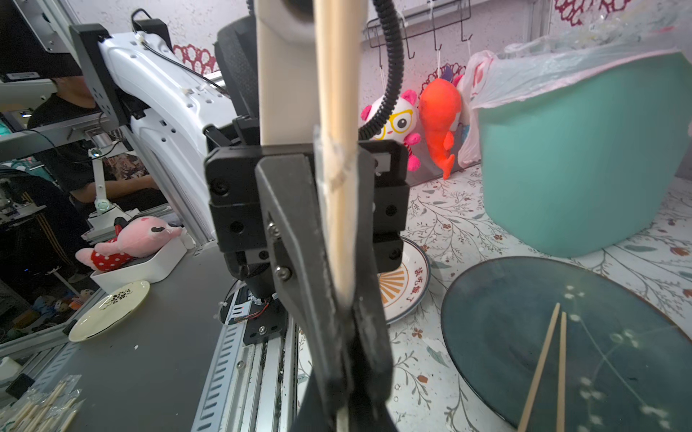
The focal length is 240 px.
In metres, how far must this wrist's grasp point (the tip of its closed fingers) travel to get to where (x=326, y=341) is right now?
0.046

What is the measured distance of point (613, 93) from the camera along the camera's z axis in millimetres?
238

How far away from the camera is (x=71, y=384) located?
41.4cm

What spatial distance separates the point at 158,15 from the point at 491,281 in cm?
78.7

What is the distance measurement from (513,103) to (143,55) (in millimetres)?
448

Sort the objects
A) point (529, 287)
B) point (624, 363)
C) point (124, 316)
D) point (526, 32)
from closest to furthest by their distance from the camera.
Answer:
point (624, 363)
point (529, 287)
point (124, 316)
point (526, 32)

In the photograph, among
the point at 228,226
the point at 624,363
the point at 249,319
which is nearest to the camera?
the point at 228,226

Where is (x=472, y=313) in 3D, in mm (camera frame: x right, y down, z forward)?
(167, 123, 311)

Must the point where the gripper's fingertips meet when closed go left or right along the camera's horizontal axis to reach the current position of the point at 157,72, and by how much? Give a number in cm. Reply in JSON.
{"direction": "left", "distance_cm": 20.6}

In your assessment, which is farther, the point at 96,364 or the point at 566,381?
the point at 96,364

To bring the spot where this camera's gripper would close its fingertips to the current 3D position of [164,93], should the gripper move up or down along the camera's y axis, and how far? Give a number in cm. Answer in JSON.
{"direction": "up", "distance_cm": 17.0}

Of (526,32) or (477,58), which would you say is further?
(526,32)

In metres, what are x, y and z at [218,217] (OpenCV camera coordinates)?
(-0.055, 0.002, 0.107)

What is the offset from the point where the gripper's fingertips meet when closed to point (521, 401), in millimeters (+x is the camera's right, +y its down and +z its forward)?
(168, 117, 133)

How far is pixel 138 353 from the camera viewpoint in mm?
434

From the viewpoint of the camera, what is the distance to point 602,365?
0.785 feet

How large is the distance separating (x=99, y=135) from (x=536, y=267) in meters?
1.085

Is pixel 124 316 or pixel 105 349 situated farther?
pixel 124 316

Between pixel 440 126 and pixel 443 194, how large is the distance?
6.25 inches

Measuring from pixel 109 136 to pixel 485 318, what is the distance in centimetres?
101.8

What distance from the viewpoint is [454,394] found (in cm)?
25.9

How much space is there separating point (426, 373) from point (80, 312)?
2.708 ft

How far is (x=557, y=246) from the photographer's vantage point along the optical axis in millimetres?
353

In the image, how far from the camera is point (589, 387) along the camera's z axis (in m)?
0.228

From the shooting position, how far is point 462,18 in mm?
573

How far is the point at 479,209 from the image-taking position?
50.7 cm

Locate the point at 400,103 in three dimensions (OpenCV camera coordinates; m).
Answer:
(0.134, -0.236, 0.562)
